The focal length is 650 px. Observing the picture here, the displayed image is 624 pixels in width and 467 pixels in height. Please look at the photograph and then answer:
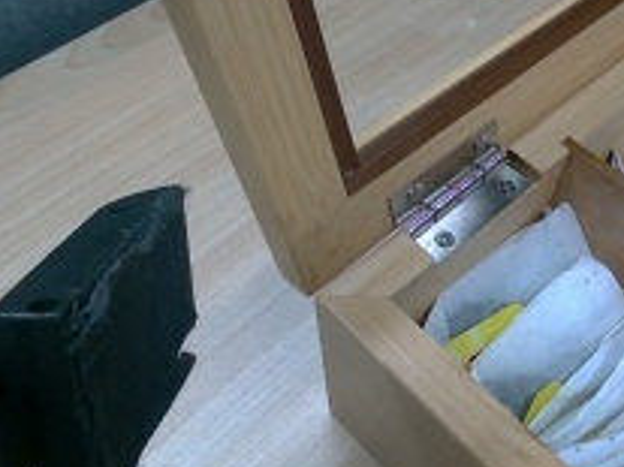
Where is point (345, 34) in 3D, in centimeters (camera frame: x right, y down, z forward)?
(1.7, -9.6, 31.5)

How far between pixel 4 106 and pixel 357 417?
0.709 ft

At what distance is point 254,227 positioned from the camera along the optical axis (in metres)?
0.25

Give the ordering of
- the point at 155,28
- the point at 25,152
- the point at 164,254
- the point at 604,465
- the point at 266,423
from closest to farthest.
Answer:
the point at 164,254
the point at 604,465
the point at 266,423
the point at 25,152
the point at 155,28

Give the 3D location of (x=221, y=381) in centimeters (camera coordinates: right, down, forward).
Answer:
(-2.9, 4.9, 21.7)

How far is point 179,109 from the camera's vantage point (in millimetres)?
292

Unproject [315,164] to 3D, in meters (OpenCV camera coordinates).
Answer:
(0.001, -0.014, 0.136)

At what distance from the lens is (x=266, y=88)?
122 millimetres

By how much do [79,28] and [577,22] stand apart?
137.2cm

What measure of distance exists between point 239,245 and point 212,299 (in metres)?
0.02

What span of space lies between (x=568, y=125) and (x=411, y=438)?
93mm

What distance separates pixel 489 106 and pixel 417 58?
0.484 feet

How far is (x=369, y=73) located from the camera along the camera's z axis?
298mm

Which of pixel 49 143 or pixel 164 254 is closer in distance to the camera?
pixel 164 254

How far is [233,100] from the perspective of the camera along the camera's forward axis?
0.396 feet

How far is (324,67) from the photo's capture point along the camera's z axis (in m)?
0.13

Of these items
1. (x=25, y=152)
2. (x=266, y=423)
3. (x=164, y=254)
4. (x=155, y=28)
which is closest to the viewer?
(x=164, y=254)

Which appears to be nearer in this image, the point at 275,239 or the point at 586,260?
the point at 275,239

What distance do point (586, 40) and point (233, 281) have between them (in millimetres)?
141

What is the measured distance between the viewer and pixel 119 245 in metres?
0.08

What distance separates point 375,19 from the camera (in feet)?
1.05

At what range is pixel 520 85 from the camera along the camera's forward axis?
16.7 centimetres

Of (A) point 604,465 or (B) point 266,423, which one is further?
(B) point 266,423
